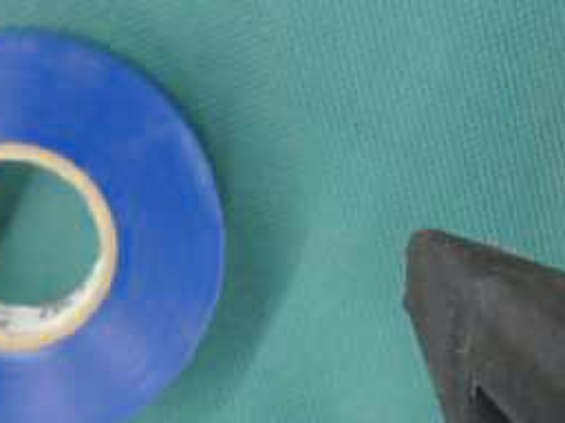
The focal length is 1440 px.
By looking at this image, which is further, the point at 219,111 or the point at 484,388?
the point at 219,111

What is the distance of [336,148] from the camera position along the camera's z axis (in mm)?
260

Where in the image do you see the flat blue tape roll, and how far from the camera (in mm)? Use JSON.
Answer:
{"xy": [14, 239], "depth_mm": 258}

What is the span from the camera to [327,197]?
0.860 feet

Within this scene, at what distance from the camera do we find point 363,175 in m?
0.262

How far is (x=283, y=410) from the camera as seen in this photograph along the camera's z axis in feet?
0.889

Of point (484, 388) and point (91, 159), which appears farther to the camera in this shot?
point (91, 159)

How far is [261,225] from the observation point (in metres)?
0.263

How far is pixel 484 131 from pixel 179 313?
64 mm

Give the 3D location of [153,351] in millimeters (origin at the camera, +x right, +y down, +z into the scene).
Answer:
(-22, 24, 249)

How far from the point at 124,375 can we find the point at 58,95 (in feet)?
0.166

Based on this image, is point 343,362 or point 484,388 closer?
point 484,388

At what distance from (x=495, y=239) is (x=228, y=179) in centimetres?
5.0

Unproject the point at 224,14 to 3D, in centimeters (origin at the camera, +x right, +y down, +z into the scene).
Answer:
(-1.0, -3.5, 25.3)

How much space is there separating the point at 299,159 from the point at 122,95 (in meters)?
0.038

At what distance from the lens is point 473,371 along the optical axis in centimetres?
13.0

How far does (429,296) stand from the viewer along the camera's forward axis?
143 millimetres

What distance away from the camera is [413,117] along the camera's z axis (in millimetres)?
260
